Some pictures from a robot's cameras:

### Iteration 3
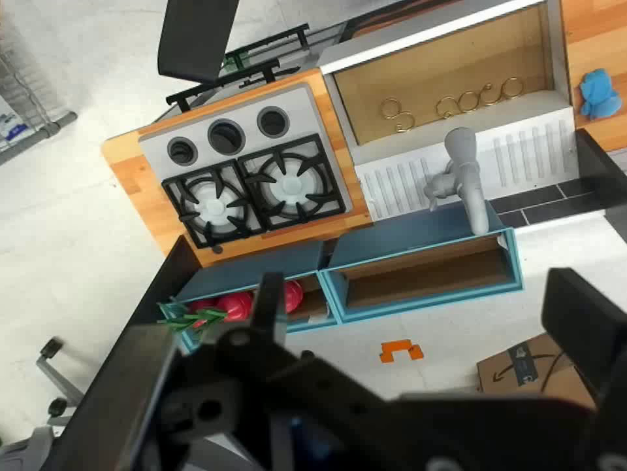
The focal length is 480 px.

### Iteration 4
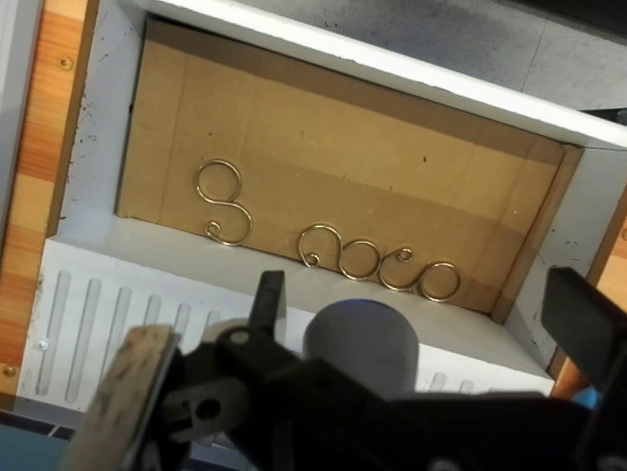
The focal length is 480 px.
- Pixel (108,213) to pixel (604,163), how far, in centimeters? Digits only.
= 36.1
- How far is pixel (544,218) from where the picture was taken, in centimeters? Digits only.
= 36.7
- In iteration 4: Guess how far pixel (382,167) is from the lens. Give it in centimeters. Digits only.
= 37.7
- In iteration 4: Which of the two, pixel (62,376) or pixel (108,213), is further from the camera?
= pixel (108,213)
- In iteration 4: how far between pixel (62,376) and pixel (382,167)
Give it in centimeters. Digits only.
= 26.8
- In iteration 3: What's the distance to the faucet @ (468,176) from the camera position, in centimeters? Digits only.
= 51.2
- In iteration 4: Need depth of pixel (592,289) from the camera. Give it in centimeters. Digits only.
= 13.5
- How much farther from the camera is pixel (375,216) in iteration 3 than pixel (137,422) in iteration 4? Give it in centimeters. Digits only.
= 72.7
